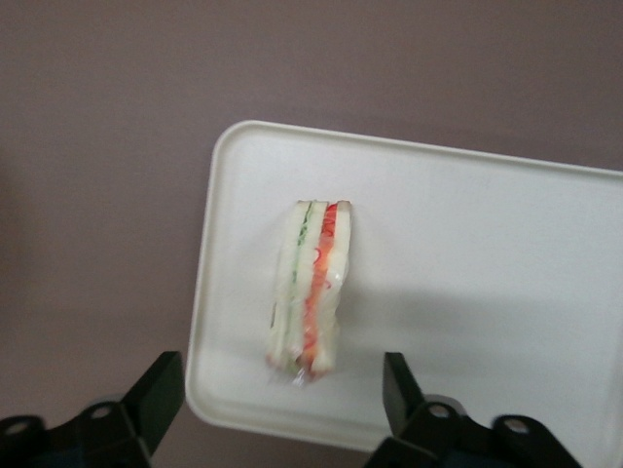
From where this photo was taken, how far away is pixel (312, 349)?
~9.1 in
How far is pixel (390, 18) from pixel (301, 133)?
~4.7 in
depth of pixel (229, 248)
~13.0 in
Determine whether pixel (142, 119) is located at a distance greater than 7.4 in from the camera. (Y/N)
Y
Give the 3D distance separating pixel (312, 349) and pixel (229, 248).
~5.3 in
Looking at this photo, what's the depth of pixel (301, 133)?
~12.6 in
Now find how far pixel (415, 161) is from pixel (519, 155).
~3.4 in
